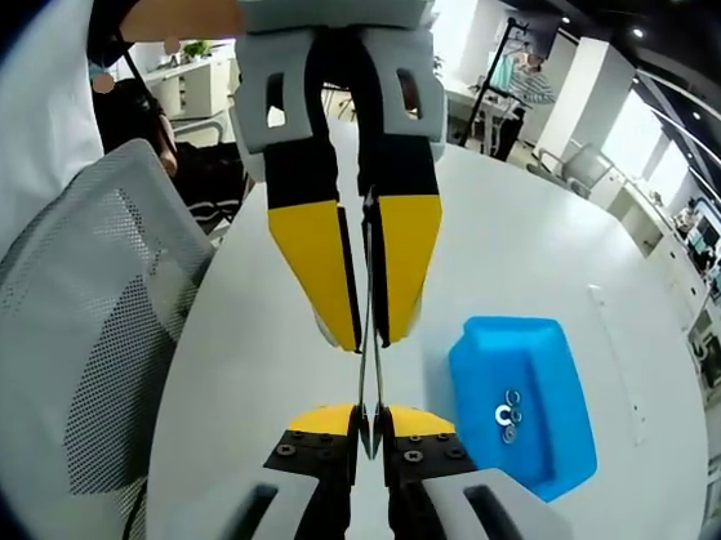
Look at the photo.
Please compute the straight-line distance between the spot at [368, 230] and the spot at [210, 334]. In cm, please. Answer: 19.9 cm
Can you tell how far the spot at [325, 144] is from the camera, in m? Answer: 0.078 m
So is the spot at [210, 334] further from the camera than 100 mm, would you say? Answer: yes
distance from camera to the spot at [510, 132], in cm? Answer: 184.3 cm
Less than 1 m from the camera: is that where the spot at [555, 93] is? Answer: no
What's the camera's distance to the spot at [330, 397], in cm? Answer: 19.8 cm
